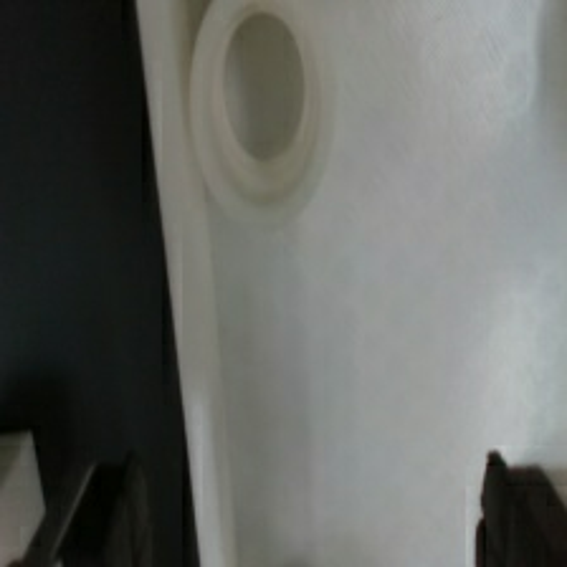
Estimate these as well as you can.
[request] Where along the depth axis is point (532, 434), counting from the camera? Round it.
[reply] 15 cm.
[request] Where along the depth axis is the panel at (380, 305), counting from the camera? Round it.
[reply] 13 cm.
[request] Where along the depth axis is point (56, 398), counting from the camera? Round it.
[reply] 13 cm.
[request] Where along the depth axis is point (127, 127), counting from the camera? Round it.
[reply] 12 cm.
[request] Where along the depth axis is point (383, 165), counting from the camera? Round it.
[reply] 12 cm.
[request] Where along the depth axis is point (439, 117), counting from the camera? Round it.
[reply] 12 cm.
